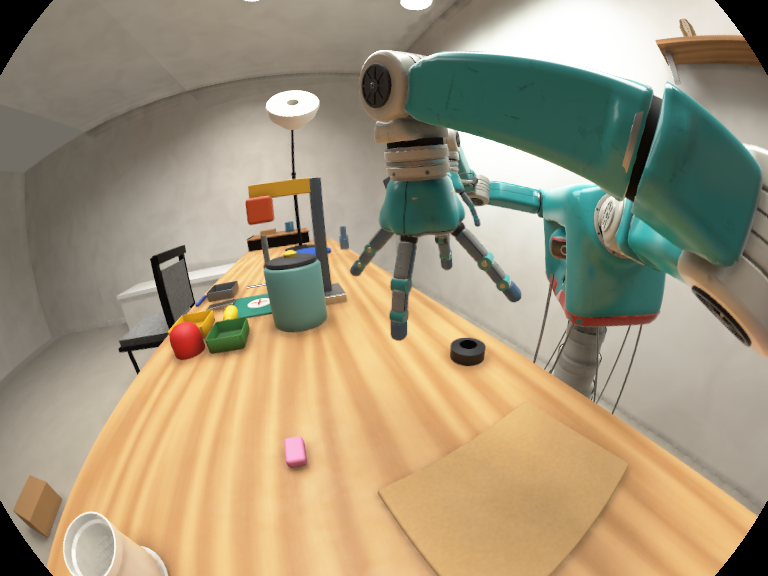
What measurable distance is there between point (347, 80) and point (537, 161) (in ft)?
9.73

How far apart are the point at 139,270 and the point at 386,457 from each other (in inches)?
160.81

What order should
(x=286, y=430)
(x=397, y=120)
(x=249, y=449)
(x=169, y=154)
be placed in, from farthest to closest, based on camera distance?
(x=169, y=154)
(x=286, y=430)
(x=249, y=449)
(x=397, y=120)

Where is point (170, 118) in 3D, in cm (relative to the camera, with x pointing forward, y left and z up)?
(215.7, 281.7, 223.7)

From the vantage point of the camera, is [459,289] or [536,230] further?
[459,289]

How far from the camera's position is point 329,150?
3087mm

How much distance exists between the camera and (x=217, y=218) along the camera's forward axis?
2825mm

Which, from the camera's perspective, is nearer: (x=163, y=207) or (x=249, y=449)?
(x=249, y=449)

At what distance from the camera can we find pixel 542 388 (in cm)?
37.1

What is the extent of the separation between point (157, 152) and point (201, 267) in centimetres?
174.6

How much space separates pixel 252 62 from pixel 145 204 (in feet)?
7.42

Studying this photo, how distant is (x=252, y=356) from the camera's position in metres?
0.54

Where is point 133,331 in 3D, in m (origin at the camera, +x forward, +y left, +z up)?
(1.246, 1.758, -0.305)

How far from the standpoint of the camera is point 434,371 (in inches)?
18.20

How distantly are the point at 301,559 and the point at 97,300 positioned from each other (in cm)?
477.5

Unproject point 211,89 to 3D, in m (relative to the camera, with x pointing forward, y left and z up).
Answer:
(2.251, 2.272, 2.614)

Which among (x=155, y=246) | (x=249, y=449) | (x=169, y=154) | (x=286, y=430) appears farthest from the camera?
(x=155, y=246)

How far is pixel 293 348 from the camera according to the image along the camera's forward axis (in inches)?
22.46

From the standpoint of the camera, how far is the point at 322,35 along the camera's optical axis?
1831 millimetres

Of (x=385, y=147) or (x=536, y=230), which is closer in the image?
(x=536, y=230)

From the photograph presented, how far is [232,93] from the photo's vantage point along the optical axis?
2.39m

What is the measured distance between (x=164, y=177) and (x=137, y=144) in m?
0.76

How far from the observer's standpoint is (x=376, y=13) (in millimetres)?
1540
